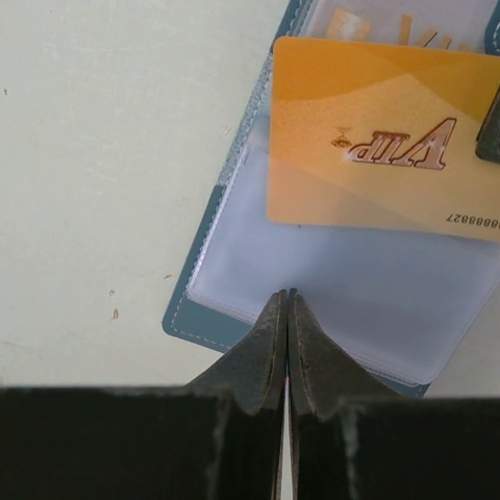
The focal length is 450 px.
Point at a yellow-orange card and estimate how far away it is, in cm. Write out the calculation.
Pixel: (380, 106)
Opposite edges: (419, 229), (435, 49)
Span in pixels = sqrt((435 - 419)^2 + (229 - 49)^2) = 181 px
Physical span ≈ 5.1 cm
Distance = focal length * physical span / span in pixels = 450 * 5.1 / 181 = 12.7 cm
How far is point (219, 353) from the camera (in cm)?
17.2
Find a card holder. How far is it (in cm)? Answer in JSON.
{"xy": [396, 286], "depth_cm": 15.0}
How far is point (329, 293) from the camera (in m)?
0.151
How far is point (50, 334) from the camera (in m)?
0.165
